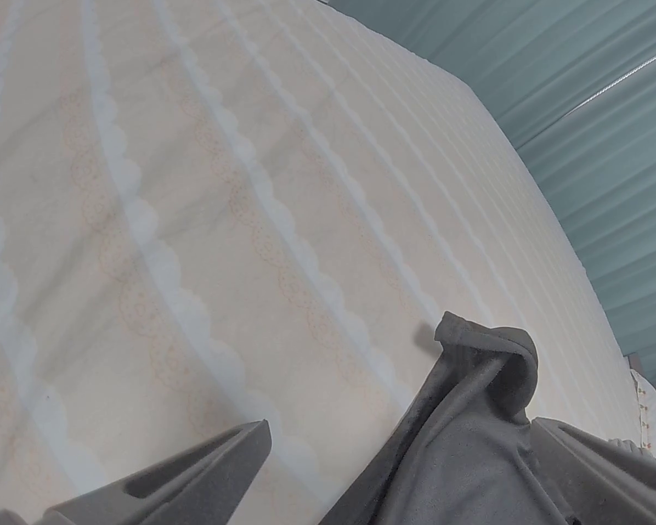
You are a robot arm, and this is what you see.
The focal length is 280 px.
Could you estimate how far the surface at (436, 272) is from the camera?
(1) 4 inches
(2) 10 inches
2
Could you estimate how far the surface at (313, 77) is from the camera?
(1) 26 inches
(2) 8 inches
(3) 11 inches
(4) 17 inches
3
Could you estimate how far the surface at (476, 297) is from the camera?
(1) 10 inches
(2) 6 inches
1
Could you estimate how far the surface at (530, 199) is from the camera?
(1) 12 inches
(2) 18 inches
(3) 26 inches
3
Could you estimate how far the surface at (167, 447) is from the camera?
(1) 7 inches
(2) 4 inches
2
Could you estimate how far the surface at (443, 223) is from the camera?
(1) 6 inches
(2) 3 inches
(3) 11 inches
3
